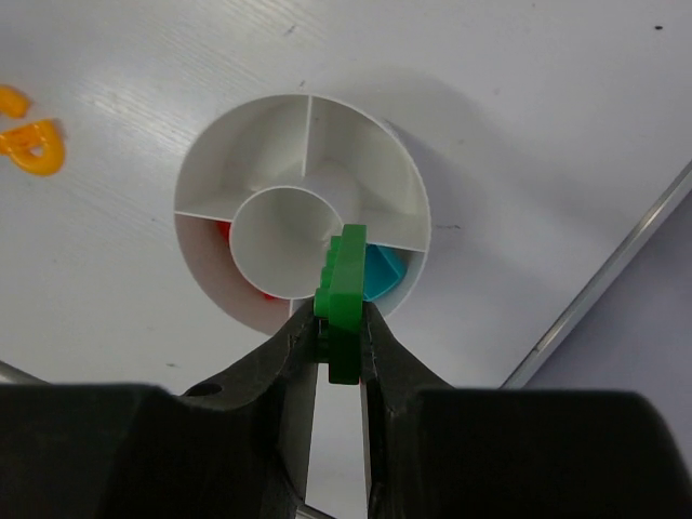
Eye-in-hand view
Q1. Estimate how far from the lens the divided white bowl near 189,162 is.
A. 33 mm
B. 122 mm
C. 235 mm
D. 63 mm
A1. C

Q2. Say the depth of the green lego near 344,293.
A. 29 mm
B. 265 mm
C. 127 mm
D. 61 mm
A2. C

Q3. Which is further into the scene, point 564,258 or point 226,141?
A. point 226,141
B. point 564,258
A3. B

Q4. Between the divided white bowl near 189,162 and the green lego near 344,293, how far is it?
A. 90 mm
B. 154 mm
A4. B

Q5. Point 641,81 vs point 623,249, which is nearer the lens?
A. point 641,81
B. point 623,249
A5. A

